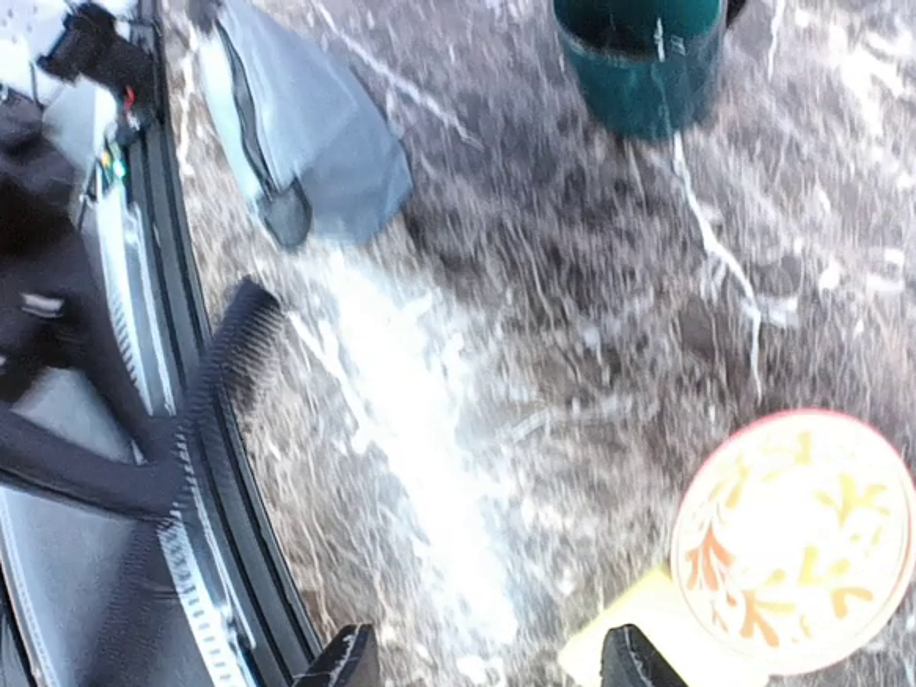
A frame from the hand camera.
If a vertical line is drawn on the image halfway between the yellow sponge and the grey pouch, is the yellow sponge to its left or right?
Right
Is the yellow sponge in the direction the gripper goes when it moves right in the camera image?
Yes
Looking at the front of a transparency of this image, is the dark green cup on the right or left of the grey pouch?
Right
If the photo is trimmed a little at a time from the bottom, which of the grey pouch or the yellow sponge gets cut off first?
The yellow sponge
After turning the picture upside down, would the yellow sponge end up nearer the bottom edge than the dark green cup?
No
